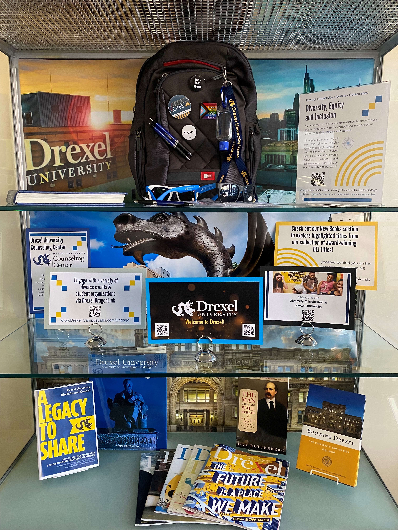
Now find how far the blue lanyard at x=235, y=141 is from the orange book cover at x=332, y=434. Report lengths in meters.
Approximately 0.830 meters
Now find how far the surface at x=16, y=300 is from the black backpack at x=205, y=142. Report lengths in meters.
Approximately 0.705 meters
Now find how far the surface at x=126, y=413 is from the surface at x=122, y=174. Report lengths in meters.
Approximately 0.718 meters
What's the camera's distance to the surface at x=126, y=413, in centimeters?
Approximately 153.0 centimeters
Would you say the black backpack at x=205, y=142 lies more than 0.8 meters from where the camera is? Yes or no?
Yes
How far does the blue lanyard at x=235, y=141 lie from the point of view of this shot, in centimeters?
Approximately 130.7 centimeters
